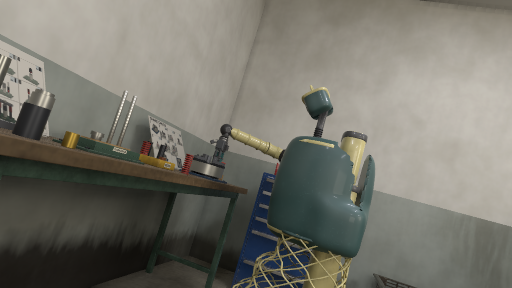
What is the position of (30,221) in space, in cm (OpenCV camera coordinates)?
(-99.5, 34.2, 143.1)

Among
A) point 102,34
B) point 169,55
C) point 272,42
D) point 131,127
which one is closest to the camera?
point 102,34

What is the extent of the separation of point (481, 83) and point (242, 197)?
94.74 inches

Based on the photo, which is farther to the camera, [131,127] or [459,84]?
[459,84]

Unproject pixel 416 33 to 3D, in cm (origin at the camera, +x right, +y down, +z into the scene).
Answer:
(153.4, -105.6, 309.7)

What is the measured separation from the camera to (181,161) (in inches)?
86.71

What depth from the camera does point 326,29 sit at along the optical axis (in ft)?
10.886

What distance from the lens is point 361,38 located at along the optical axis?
321.4cm

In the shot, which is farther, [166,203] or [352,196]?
[166,203]

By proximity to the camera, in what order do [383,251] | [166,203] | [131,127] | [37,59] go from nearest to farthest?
[37,59] → [131,127] → [166,203] → [383,251]

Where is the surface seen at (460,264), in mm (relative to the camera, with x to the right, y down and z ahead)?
(1676, 987, 2655)

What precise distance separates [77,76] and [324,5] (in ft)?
8.807

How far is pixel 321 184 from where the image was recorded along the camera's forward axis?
143.7cm

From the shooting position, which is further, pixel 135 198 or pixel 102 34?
pixel 135 198

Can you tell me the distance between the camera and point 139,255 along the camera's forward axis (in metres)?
2.347

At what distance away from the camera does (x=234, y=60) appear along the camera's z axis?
10.242 ft

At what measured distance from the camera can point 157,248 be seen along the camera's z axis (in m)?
2.426

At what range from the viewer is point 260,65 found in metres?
3.414

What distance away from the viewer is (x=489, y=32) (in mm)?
2945

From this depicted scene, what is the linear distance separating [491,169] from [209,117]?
245.0 centimetres

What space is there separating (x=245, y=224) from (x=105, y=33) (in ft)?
6.995

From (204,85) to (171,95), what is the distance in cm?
47.5

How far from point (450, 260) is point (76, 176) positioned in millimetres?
2889
